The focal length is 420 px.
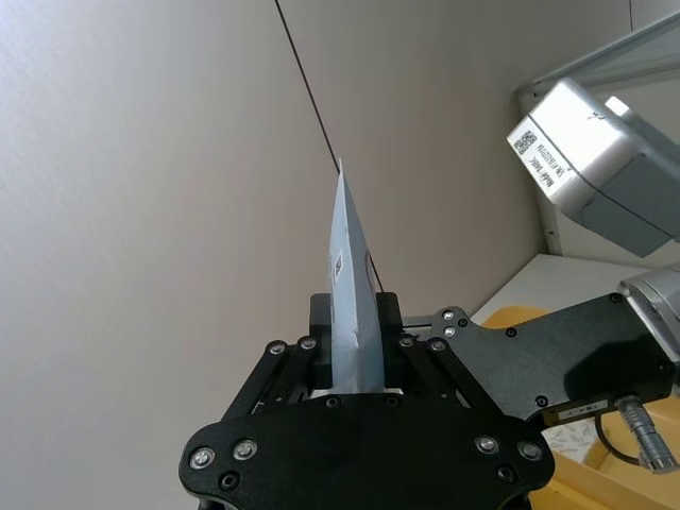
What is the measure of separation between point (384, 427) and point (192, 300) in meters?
0.422

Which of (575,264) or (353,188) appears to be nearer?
(353,188)

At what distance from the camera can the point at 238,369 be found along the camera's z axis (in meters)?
0.540

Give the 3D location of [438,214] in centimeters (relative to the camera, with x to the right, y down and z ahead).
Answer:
(16.9, -7.2, 71.2)

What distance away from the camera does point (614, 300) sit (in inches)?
7.50

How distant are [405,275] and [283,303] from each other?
226mm

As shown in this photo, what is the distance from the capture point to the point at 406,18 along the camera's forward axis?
0.607 meters

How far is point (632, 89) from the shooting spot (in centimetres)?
62.7

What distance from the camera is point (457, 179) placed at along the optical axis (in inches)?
28.50

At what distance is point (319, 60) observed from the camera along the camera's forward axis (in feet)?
1.763

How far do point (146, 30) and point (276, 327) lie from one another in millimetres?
375

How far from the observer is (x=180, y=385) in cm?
49.2

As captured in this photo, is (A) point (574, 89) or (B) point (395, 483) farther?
(A) point (574, 89)

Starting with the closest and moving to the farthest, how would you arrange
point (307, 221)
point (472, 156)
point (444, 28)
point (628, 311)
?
point (628, 311), point (307, 221), point (444, 28), point (472, 156)

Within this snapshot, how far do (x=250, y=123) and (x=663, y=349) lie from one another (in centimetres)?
45.1

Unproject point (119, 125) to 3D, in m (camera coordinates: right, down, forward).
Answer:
(-0.222, -0.132, 0.420)

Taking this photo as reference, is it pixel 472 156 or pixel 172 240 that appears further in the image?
pixel 472 156

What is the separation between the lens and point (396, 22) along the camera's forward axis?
598 millimetres

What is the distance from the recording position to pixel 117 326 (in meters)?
0.442

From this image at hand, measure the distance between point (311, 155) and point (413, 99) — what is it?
0.204 m

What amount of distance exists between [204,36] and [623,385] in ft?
1.596

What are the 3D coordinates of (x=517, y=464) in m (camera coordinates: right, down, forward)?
(0.042, 0.049, 0.098)

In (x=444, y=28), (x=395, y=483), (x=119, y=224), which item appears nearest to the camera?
(x=395, y=483)
